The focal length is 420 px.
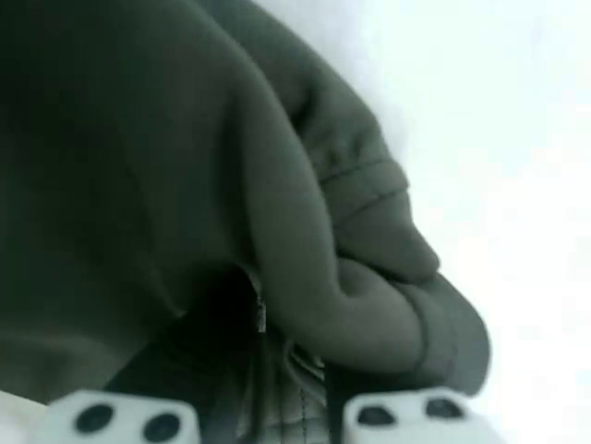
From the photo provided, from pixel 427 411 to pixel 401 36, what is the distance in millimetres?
77

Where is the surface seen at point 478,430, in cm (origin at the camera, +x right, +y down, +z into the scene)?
(3.0, 3.5, 7.1)

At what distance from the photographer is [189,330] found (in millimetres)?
100

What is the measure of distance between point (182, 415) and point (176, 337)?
0.027 meters

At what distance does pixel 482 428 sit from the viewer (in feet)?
0.235

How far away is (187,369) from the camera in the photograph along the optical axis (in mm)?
88

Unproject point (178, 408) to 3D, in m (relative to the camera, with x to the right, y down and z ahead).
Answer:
(-0.022, 0.033, 0.074)

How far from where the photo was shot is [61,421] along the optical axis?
7.0 centimetres

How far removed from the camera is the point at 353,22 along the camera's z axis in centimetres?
9.1

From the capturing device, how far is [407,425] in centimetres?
7.1

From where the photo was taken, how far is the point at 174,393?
0.082 metres

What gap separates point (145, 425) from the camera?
71 millimetres

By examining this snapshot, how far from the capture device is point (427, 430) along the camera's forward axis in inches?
2.78

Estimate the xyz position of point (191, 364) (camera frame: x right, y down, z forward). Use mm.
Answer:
(-24, 31, 90)
